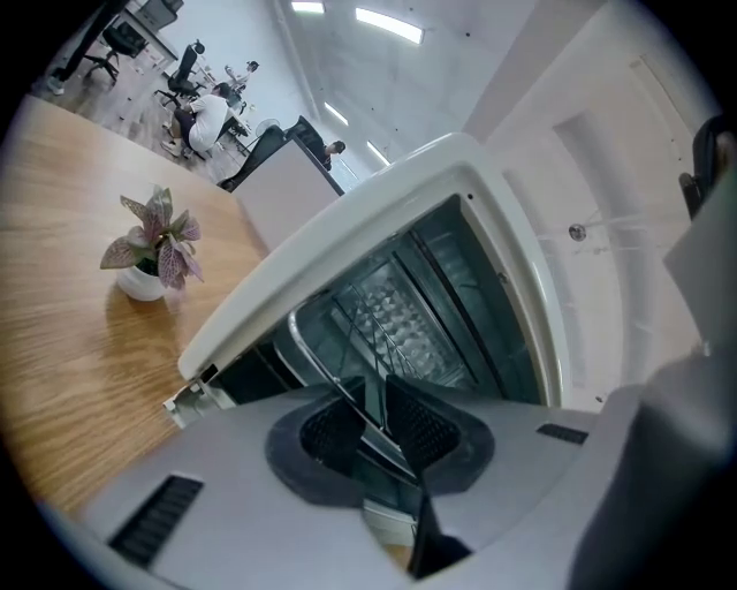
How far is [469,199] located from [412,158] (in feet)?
0.119

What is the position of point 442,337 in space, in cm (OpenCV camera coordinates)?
(14.8, 9.4, 34.3)

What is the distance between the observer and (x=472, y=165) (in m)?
0.069

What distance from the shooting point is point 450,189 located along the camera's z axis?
7.7cm

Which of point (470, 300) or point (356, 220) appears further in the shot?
point (470, 300)

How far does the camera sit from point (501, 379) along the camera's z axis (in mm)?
157

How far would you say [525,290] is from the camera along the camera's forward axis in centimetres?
8.2

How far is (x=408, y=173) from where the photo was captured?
7.0 centimetres

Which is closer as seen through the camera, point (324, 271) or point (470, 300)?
point (324, 271)

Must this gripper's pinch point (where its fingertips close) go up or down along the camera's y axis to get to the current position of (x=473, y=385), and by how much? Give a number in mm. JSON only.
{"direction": "down", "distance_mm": 139}

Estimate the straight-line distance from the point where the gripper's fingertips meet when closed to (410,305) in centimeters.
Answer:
23.6

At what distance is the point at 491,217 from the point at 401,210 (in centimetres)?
4.9

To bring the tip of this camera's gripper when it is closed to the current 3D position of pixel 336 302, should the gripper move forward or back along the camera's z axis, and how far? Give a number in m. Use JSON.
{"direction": "forward", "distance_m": 0.216}

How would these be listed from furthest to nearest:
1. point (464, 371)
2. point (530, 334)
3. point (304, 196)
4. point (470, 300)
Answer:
1. point (304, 196)
2. point (464, 371)
3. point (470, 300)
4. point (530, 334)

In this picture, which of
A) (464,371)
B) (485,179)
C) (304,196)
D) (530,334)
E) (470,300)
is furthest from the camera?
(304,196)

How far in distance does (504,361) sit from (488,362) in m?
0.017

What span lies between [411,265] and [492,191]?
0.195m

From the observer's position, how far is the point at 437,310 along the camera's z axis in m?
0.282

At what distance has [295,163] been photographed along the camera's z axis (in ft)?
1.265

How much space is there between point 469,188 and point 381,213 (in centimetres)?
4.9

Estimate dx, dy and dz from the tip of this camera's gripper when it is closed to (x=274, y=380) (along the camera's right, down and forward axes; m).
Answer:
(-0.105, 0.035, 0.038)

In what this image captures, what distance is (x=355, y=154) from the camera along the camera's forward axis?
398.8cm

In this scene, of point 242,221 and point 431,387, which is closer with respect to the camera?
point 431,387

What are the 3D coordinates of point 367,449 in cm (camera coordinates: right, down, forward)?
(-0.5, 18.3, 16.0)

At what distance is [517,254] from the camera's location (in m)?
0.077

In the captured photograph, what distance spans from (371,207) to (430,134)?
4246 millimetres

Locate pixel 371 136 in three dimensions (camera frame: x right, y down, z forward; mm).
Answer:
(-22, -3855, 3447)
